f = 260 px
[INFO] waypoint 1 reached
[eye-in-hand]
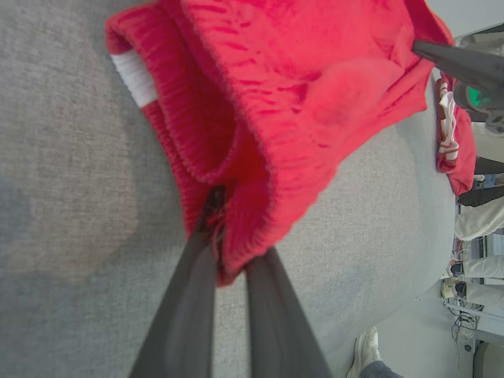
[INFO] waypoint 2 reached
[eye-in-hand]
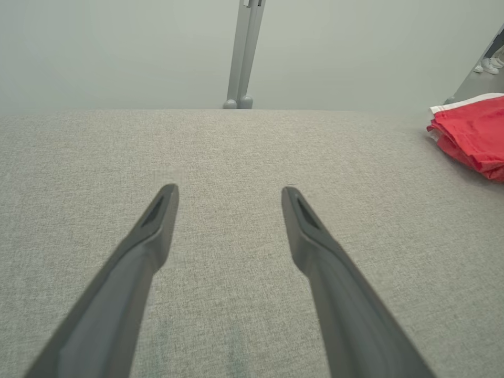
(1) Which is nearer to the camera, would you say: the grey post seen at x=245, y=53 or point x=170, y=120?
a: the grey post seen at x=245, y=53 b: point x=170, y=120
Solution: b
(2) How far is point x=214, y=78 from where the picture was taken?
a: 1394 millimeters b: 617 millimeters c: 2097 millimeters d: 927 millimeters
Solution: b
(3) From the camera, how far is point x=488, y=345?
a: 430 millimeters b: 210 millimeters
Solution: b
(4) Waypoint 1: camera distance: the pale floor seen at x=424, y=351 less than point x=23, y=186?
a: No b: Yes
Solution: a
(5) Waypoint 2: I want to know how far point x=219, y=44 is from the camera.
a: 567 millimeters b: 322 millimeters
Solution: a
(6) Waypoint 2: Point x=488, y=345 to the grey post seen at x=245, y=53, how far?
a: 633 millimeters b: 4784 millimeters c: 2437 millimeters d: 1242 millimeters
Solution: a
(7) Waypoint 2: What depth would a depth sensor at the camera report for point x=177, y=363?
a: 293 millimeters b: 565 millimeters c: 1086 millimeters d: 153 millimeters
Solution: d
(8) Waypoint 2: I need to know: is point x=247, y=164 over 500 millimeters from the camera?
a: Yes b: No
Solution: b
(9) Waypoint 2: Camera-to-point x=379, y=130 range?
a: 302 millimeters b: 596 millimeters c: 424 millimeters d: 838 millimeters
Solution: c
